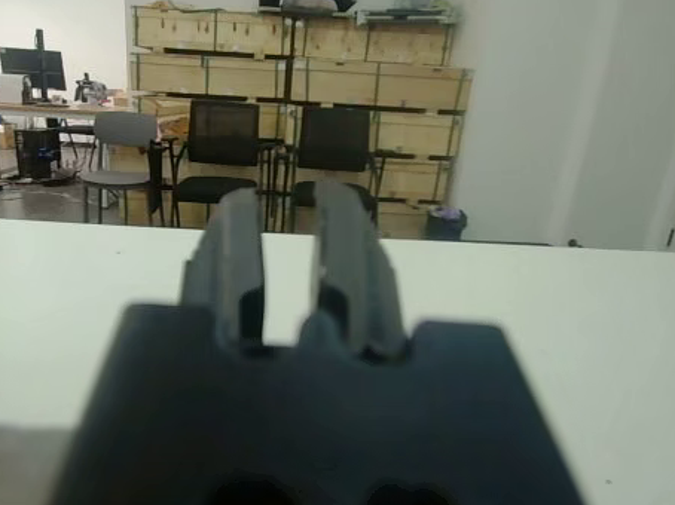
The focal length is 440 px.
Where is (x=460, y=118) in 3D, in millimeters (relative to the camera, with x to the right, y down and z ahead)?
(715, -794, 2650)

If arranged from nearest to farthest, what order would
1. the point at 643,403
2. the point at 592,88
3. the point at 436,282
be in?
the point at 643,403 → the point at 436,282 → the point at 592,88

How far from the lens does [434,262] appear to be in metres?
0.59

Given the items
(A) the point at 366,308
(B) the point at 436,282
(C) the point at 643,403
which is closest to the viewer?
(A) the point at 366,308

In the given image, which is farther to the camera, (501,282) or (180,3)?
(180,3)

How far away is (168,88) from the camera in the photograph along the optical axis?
265.7 cm

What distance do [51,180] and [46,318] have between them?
12.920ft

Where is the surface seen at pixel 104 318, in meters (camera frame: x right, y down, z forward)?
(-0.204, 0.059, 0.368)

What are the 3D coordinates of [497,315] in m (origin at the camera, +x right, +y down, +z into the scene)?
(0.158, 0.063, 0.466)

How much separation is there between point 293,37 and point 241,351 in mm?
2882

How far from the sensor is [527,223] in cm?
272.6

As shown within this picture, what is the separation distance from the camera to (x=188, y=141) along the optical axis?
2.47 m

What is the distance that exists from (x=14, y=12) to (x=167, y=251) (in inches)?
198.93

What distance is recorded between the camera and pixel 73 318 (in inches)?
14.22

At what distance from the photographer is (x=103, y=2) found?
12.550 ft

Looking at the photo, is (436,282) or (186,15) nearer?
(436,282)

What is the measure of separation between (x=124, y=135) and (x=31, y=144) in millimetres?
2115

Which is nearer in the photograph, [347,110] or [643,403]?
[643,403]

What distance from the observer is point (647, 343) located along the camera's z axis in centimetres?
44.0

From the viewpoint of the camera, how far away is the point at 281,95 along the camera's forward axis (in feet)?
8.80

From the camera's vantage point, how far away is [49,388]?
27.7 cm

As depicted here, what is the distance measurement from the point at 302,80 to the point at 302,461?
9.316 feet

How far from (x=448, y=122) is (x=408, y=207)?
0.56m
